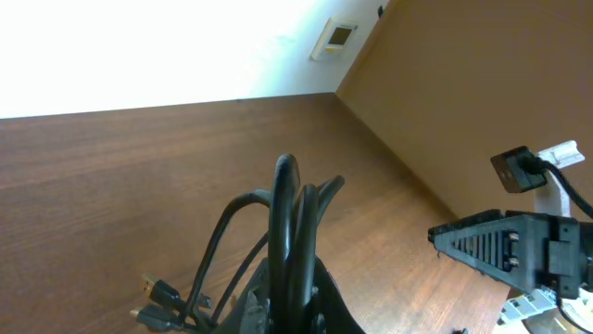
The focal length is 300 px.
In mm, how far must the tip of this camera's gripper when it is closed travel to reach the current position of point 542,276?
259

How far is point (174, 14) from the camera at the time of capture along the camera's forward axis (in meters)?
0.548

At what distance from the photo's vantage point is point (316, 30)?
812 mm

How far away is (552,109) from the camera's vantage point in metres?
0.707

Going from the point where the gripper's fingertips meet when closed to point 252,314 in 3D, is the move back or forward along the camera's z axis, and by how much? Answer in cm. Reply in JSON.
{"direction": "back", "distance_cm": 3.3}

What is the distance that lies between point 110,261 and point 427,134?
87.4cm

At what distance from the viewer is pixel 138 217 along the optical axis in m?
0.486

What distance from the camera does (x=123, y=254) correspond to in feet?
1.441

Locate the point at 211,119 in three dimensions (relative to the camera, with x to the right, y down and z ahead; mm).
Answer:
(-207, -117, 728)

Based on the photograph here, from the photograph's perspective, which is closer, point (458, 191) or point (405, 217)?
point (405, 217)

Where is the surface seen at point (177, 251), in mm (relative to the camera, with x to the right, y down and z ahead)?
(-190, 134, 476)

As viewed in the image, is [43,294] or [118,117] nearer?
[43,294]

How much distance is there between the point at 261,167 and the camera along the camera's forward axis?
2.267ft

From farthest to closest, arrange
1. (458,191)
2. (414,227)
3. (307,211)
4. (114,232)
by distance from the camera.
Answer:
(458,191)
(414,227)
(114,232)
(307,211)

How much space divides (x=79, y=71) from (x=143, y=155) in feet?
0.575

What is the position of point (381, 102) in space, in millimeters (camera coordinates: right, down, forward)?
(284, -220, 1017)

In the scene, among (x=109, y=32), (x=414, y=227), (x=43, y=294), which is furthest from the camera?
(x=414, y=227)

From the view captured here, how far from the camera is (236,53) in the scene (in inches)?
27.79

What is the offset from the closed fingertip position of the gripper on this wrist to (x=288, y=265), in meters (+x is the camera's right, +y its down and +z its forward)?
(-0.002, -0.005, -0.008)

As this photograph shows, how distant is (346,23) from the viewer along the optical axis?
86.9 cm

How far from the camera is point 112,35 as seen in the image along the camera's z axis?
0.509 meters

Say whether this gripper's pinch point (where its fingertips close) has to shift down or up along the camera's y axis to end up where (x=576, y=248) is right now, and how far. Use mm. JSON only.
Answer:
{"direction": "down", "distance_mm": 31}

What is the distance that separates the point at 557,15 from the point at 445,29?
0.241 meters

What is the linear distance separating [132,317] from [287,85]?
2.358 ft

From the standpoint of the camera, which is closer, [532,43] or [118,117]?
[118,117]

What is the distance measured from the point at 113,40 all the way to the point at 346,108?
0.754 metres

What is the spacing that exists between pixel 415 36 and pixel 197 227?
0.815 metres
